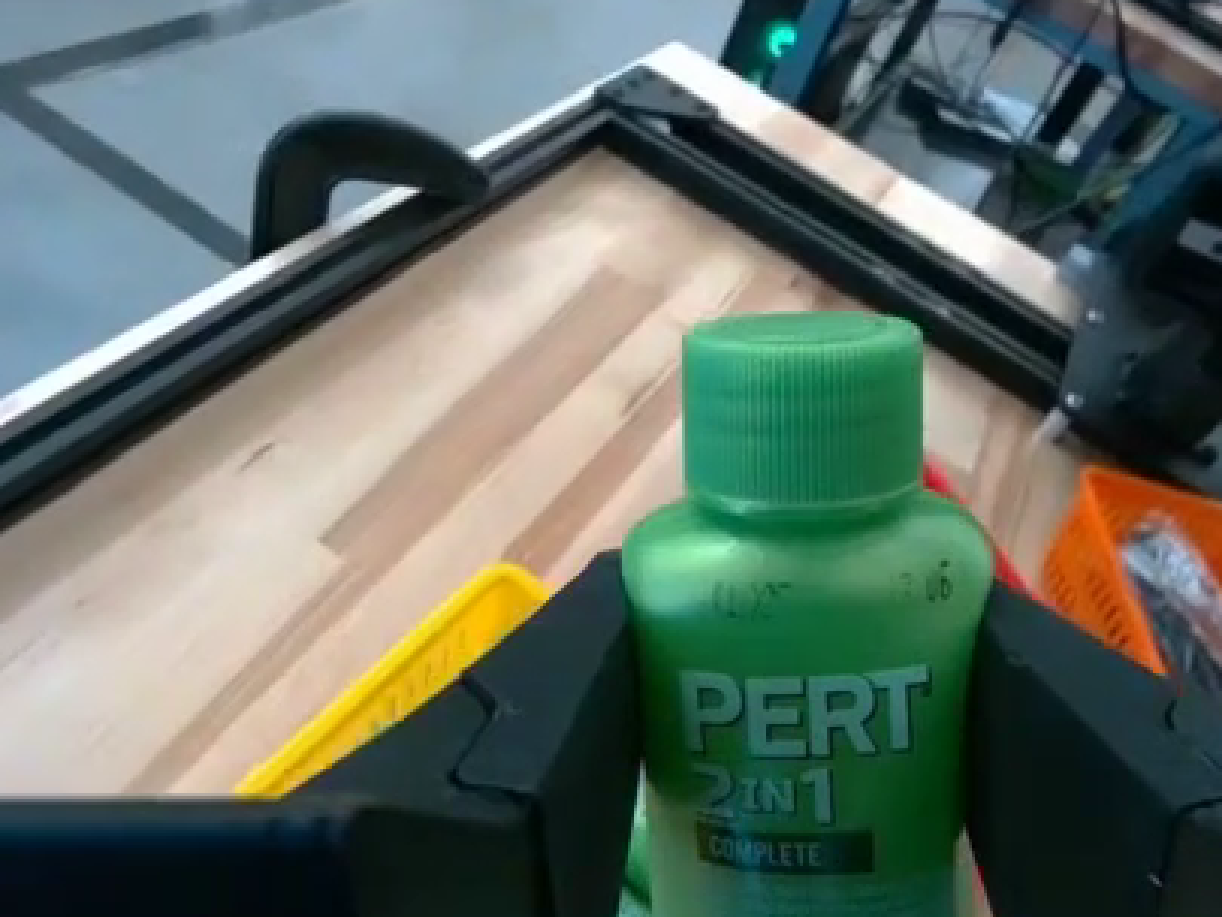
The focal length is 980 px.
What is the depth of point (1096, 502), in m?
0.429
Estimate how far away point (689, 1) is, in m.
2.687
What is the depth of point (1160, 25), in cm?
133.7
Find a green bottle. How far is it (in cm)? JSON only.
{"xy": [810, 574], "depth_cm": 8.2}
